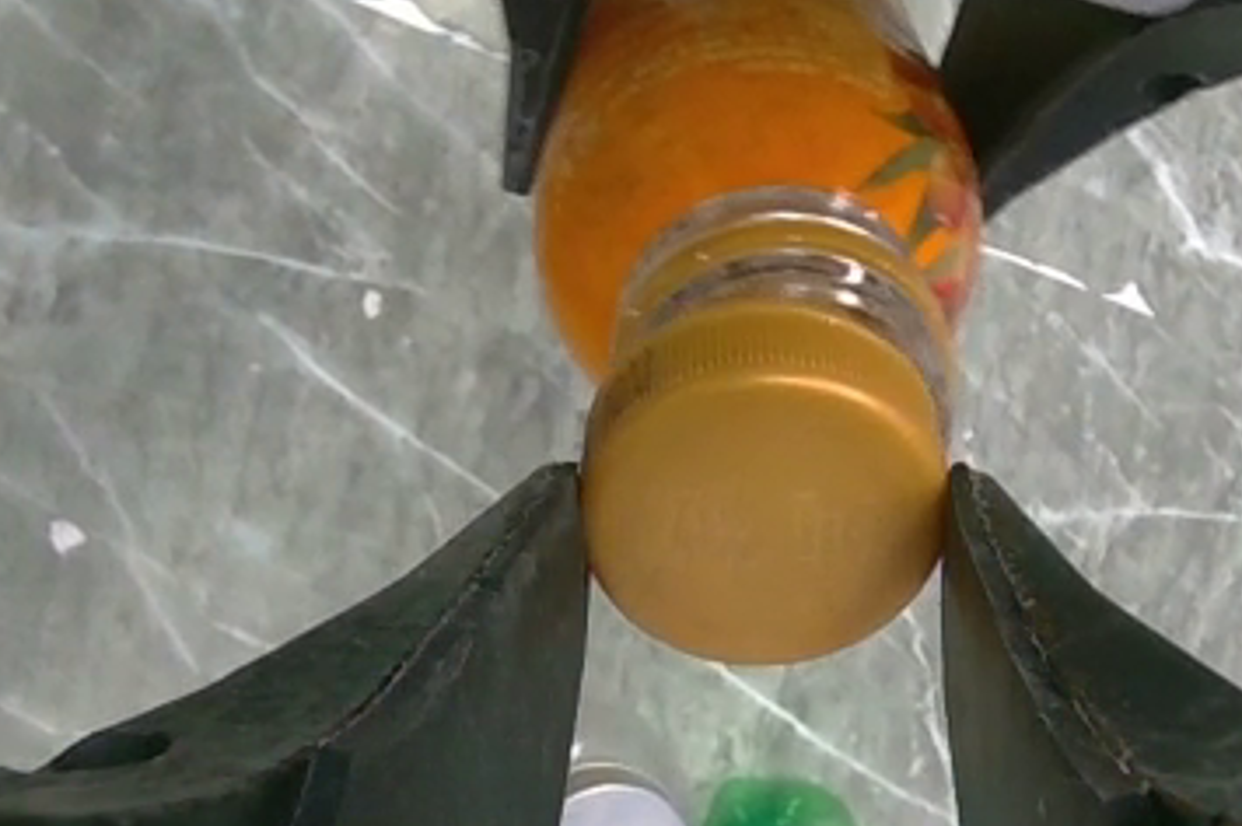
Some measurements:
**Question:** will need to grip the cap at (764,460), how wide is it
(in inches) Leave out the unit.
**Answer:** 1.4

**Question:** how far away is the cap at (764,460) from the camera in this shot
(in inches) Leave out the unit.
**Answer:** 5.4

